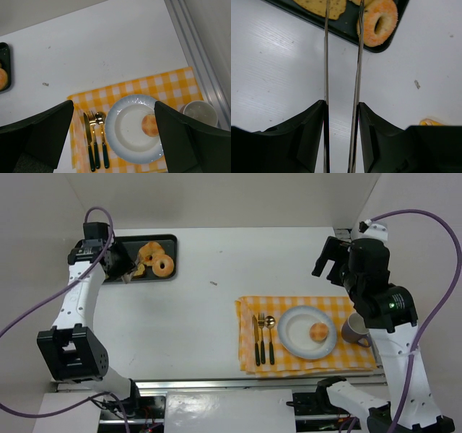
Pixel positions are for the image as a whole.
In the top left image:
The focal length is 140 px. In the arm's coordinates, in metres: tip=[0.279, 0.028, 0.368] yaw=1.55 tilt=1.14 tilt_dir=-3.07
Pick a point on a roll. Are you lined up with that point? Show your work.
Roll: pixel (149, 125)
Spot straight below the gripper: (138, 117)
Offset right in the picture ~ 0.036 m
Offset up in the picture ~ -0.025 m
Picture right, in the arm's axes = (cos(yaw), sin(yaw)) = (cos(1.55), sin(1.55)) = (0.021, 1.000)
Picture up, in the arm's axes = (-sin(yaw), cos(yaw)) = (-1.000, 0.021)
Move = offset right * picture right + offset up * picture up = 0.036 * (0.021, 1.000) + (-0.025) * (-1.000, 0.021) = (0.026, 0.035) m
Goal = tip + move = (0.279, 0.028) + (0.026, 0.035) = (0.305, 0.063) m
Distance to move = sqrt(0.026**2 + 0.035**2) = 0.044 m
Lined up (within 0.02 m)? 0.044 >= 0.02, so no
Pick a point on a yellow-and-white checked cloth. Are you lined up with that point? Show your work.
Yellow-and-white checked cloth: pixel (162, 83)
Spot straight below the gripper: (138, 117)
Offset right in the picture ~ 0.084 m
Offset up in the picture ~ 0.111 m
Picture right, in the arm's axes = (cos(yaw), sin(yaw)) = (cos(1.55), sin(1.55)) = (0.021, 1.000)
Picture up, in the arm's axes = (-sin(yaw), cos(yaw)) = (-1.000, 0.021)
Move = offset right * picture right + offset up * picture up = 0.084 * (0.021, 1.000) + 0.111 * (-1.000, 0.021) = (-0.109, 0.086) m
Goal = tip + move = (0.279, 0.028) + (-0.109, 0.086) = (0.170, 0.114) m
Distance to move = sqrt((-0.109)**2 + 0.086**2) = 0.139 m
Lined up (within 0.02 m)? 0.139 >= 0.02, so no
